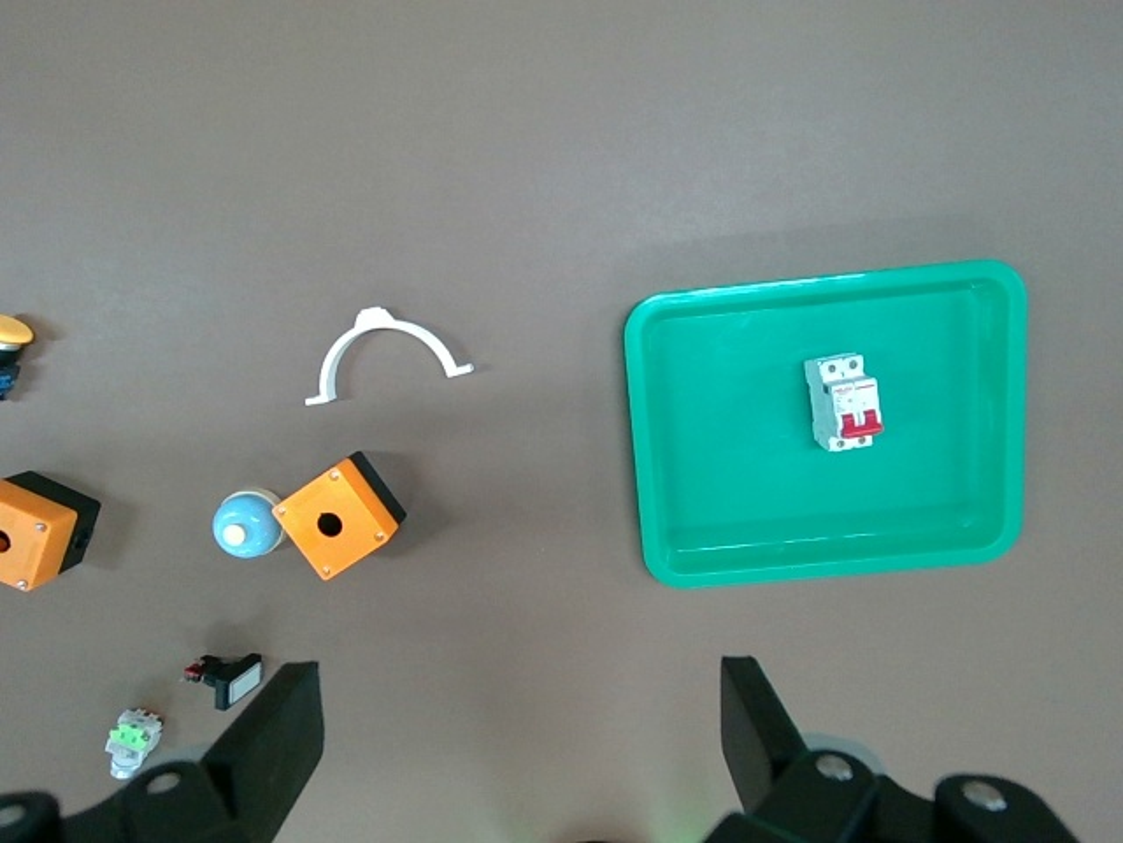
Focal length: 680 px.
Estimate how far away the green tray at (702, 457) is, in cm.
57.3
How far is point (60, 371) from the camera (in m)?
0.621
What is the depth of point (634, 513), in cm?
62.6
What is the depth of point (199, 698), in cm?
68.3
